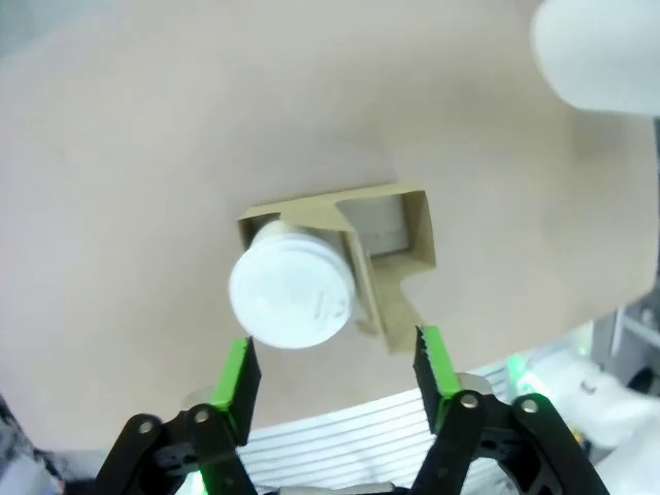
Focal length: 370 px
How far is point (x=64, y=317) to point (x=200, y=381)? Use inches.
8.4

Distance of point (x=531, y=257) from the lens? Use inches.
18.6

distance point (x=161, y=157) and point (x=318, y=273)
Use inches.
10.5

how far behind point (x=318, y=273), depth-wise, is point (x=161, y=157)? Use inches.
5.6

